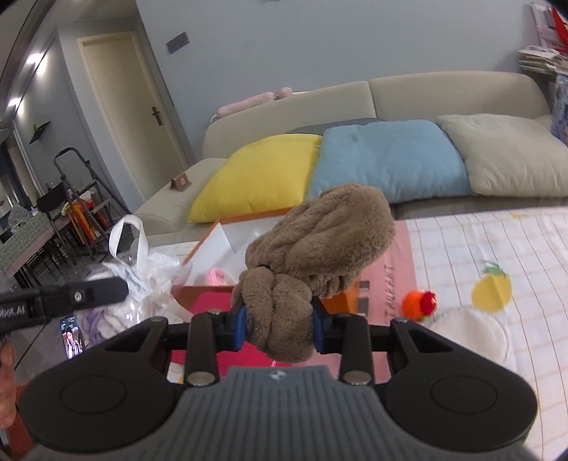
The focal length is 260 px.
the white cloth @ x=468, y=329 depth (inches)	11.3
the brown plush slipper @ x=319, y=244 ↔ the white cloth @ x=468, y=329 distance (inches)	12.5
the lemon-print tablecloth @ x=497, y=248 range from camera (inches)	14.8
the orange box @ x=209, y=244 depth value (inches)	21.1
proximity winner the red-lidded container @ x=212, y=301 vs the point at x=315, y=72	red-lidded container @ x=212, y=301
